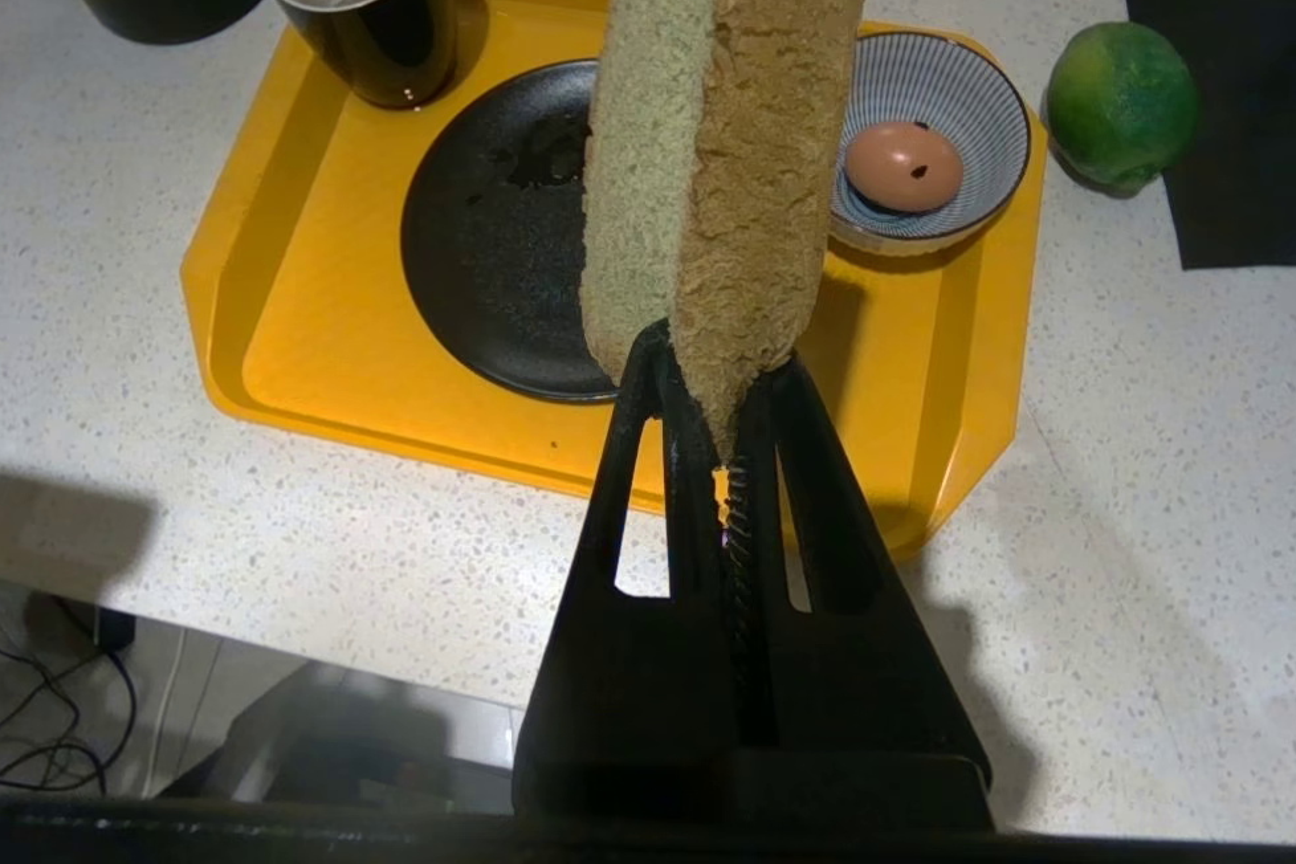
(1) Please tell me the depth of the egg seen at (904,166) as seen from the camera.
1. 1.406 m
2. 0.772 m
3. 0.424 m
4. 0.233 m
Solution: 3
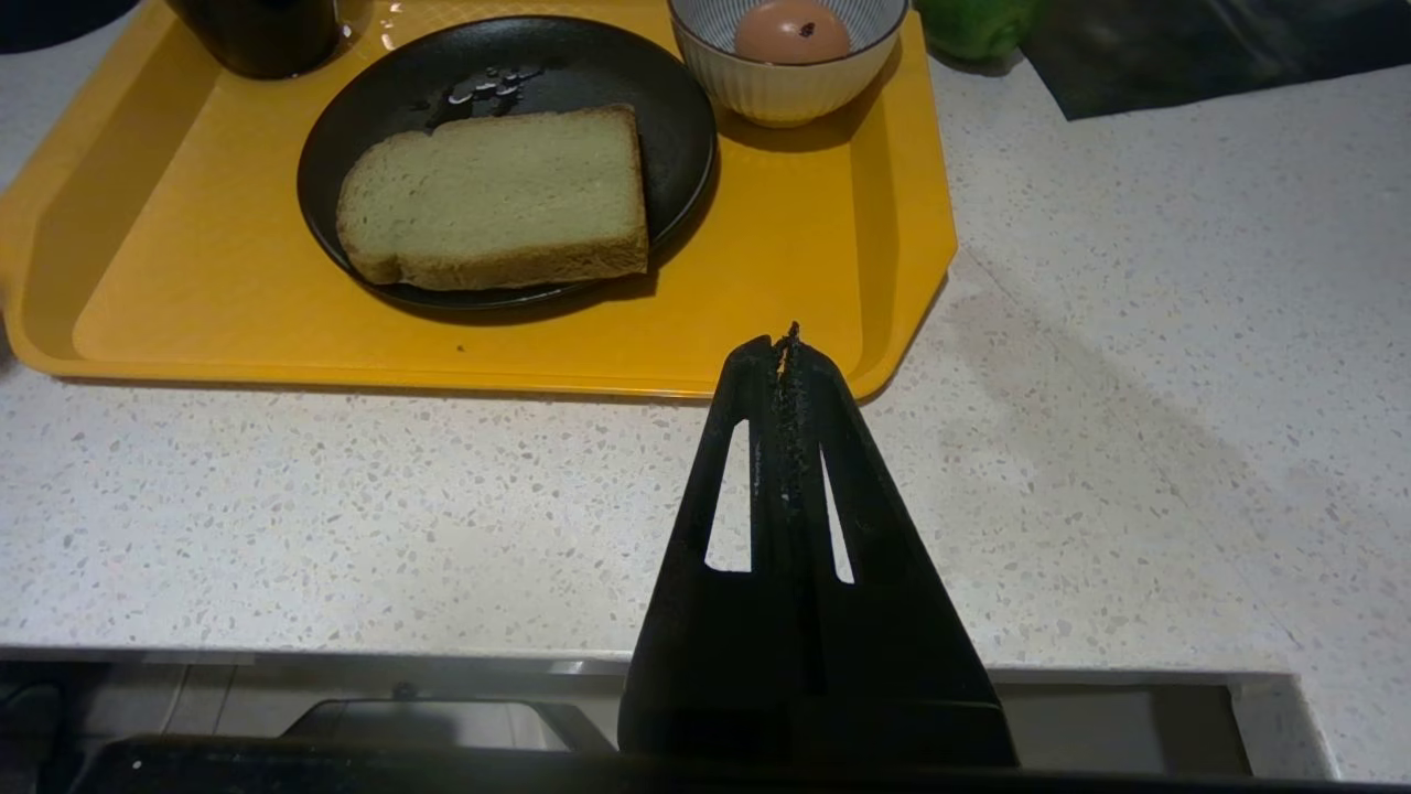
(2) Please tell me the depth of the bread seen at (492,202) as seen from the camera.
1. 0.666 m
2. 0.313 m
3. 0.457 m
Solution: 2
